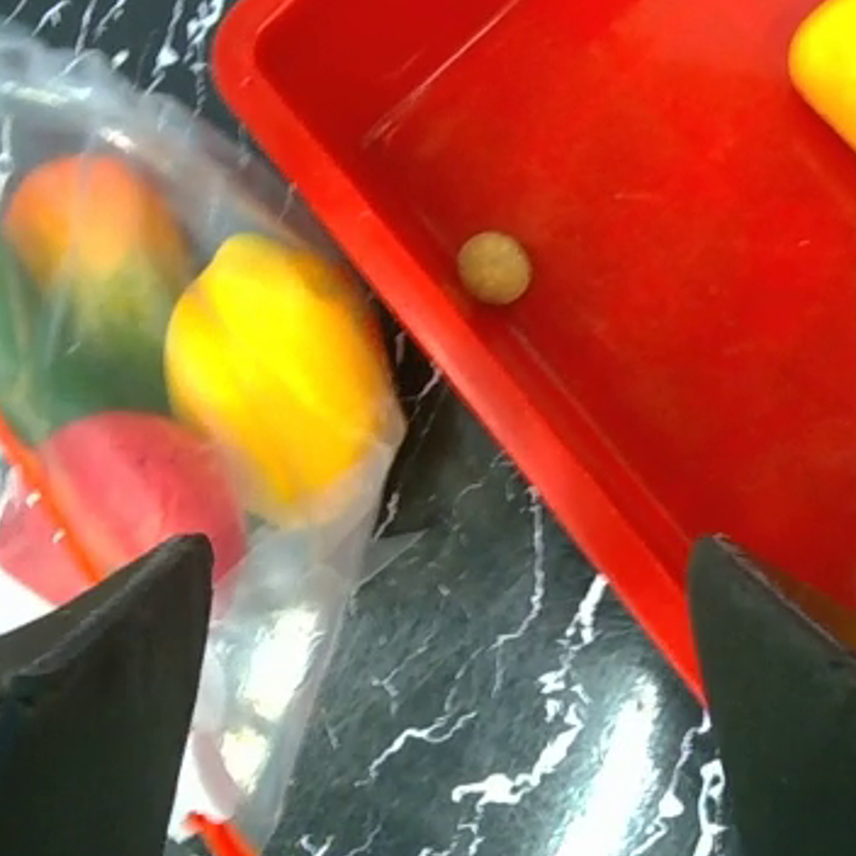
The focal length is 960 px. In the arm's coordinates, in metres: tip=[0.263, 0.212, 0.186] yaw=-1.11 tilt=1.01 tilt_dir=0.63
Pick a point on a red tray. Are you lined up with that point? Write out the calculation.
Red tray: at (528, 37)
Going straight down, the gripper lands at: (592, 553)
Gap right in the picture ≈ -0.016 m
Gap up in the picture ≈ 0.177 m
Picture right, in the arm's axes = (cos(yaw), sin(yaw)) = (cos(-1.11), sin(-1.11)) = (0.445, -0.896)
Picture up, in the arm's axes = (-sin(yaw), cos(yaw)) = (0.896, 0.445)
Move = gap right * picture right + gap up * picture up = -0.016 * (0.445, -0.896) + 0.177 * (0.896, 0.445) = (0.151, 0.093) m
Target = tip + move = (0.263, 0.212) + (0.151, 0.093) = (0.414, 0.305) m
Length of the move = sqrt(0.151^2 + 0.093^2) = 0.177 m
Lined up (within 0.02 m)? 0.177 >= 0.02, so no
